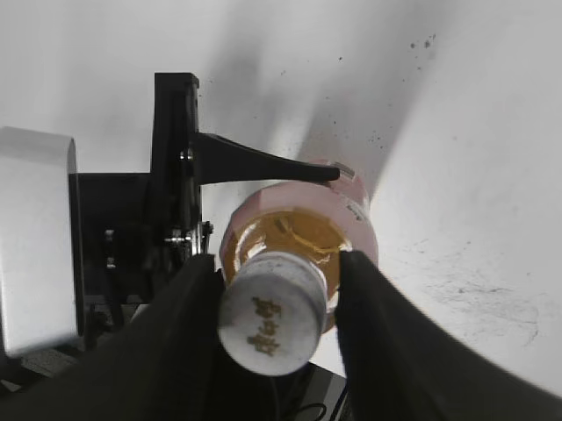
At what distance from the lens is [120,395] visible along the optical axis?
0.061 metres

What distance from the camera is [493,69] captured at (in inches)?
11.39

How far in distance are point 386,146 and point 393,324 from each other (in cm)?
24.4

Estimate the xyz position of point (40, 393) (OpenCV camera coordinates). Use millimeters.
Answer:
(-35, 29, 62)

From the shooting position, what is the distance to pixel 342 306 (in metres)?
0.110

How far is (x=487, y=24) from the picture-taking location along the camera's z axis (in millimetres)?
285

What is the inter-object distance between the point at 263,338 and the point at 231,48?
9.99 inches

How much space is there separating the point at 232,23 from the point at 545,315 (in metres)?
0.311

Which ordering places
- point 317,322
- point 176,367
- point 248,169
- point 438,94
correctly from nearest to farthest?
point 176,367 < point 317,322 < point 248,169 < point 438,94

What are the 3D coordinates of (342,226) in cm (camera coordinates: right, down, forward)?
(2.1, 1.2, 15.3)

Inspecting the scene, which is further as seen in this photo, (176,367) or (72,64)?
(72,64)

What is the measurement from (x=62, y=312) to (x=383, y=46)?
0.837 feet

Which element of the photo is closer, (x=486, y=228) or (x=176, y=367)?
(x=176, y=367)

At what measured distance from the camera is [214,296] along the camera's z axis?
11.2 centimetres

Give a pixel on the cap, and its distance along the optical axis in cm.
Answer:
(271,321), 11.3 cm

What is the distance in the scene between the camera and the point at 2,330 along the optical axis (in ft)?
0.440

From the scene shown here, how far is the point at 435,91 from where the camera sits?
29.9 cm

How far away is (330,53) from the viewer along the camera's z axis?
1.007 feet
